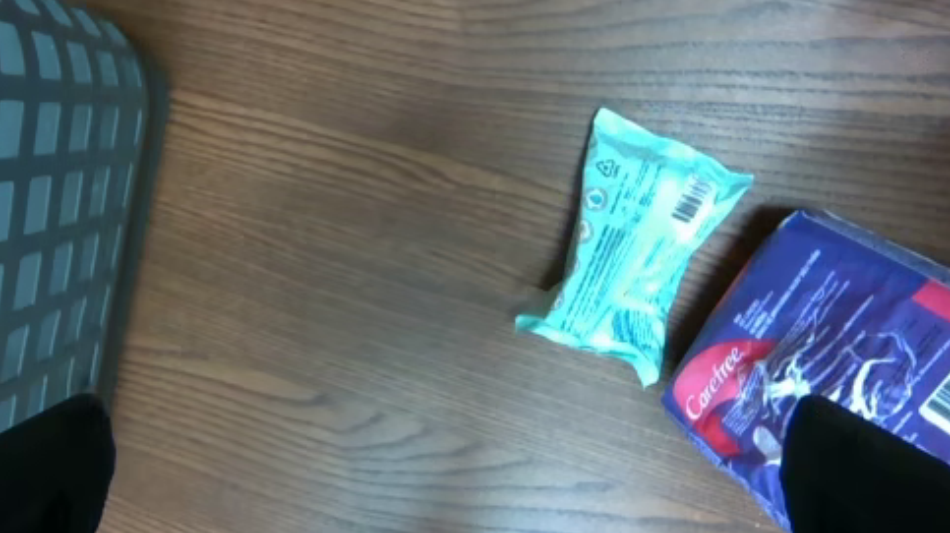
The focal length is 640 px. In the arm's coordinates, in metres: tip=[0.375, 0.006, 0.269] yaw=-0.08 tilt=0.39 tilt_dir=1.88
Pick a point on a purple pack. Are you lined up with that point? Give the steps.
Purple pack: pixel (850, 323)
Where the gripper would land: (509, 220)
Offset right in the image ≈ 0.143 m
Offset up in the image ≈ -0.029 m
Image right, in the arm's axes = (cos(yaw), sin(yaw)) = (cos(-0.08), sin(-0.08)) = (0.997, -0.080)
Image up, in the arm's axes = (-sin(yaw), cos(yaw)) = (0.080, 0.997)
Move = offset right × image right + offset up × image up = 0.143 × (0.997, -0.080) + (-0.029) × (0.080, 0.997) = (0.140, -0.040) m
Target = tip + move = (0.375, 0.006) + (0.140, -0.040) = (0.515, -0.034) m
Length of the move = √(0.140² + (-0.040)²) = 0.146 m
Lined up (within 0.02 m)? 0.146 ≥ 0.02, so no
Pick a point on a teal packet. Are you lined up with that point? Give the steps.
Teal packet: pixel (661, 193)
Where the gripper would land: (509, 220)
Offset right in the image ≈ 0.078 m
Offset up in the image ≈ 0.018 m
Image right, in the arm's axes = (cos(yaw), sin(yaw)) = (cos(-0.08), sin(-0.08)) = (0.997, -0.080)
Image up, in the arm's axes = (-sin(yaw), cos(yaw)) = (0.080, 0.997)
Move = offset right × image right + offset up × image up = 0.078 × (0.997, -0.080) + 0.018 × (0.080, 0.997) = (0.079, 0.012) m
Target = tip + move = (0.375, 0.006) + (0.079, 0.012) = (0.454, 0.018) m
Length of the move = √(0.079² + 0.012²) = 0.080 m
Lined up (within 0.02 m)? 0.080 ≥ 0.02, so no
